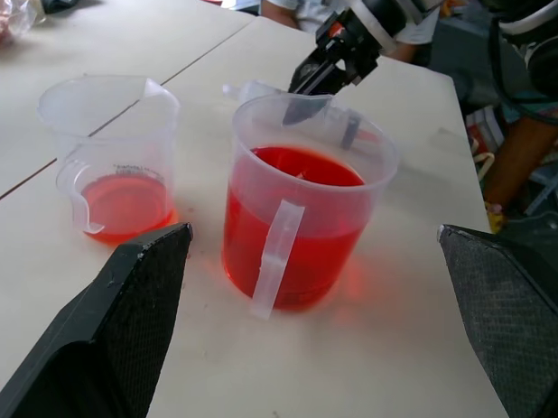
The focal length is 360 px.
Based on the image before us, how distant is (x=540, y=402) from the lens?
0.060 meters

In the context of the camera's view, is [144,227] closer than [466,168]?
Yes

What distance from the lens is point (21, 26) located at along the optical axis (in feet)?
1.348

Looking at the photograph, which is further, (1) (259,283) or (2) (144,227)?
(2) (144,227)

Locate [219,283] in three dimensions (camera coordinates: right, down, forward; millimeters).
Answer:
(-38, 48, 233)

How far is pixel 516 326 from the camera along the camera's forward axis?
66mm

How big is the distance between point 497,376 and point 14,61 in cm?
48.8

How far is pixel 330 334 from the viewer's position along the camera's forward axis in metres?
0.218

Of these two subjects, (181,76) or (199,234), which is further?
(181,76)

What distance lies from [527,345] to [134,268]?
2.89 inches

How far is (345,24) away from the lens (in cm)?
27.1

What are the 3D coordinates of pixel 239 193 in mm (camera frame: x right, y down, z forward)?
(-20, -8, 186)

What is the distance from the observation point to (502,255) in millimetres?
75

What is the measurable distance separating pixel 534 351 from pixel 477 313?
0.060ft

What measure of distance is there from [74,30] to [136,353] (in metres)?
0.533

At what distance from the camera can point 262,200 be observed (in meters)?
0.174

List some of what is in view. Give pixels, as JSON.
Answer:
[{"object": "narrower clear plastic cup", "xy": [114, 154]}]

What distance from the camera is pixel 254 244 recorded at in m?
0.195
